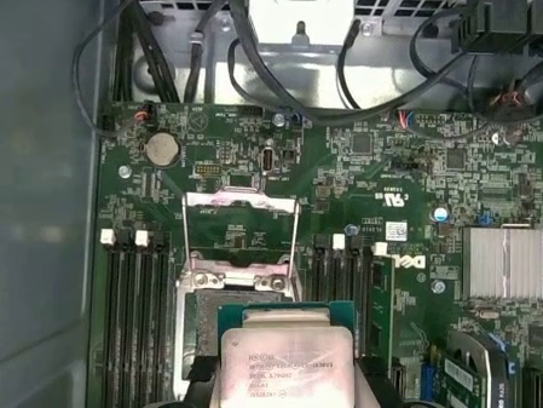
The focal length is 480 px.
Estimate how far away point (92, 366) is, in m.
0.29
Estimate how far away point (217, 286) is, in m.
0.29
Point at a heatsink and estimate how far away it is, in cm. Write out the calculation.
Pixel: (502, 257)
Edge pixels: (503, 298), (505, 227)
Size in the image = sqrt((505 - 503)**2 + (298 - 227)**2) = 71 px
Actual size ~ 4.1 cm
Depth = focal length * actual size / size in the image = 480 * 4.1 / 71 = 27.7 cm
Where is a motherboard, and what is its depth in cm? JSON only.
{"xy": [451, 239], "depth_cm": 29.2}
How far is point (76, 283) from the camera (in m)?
0.28
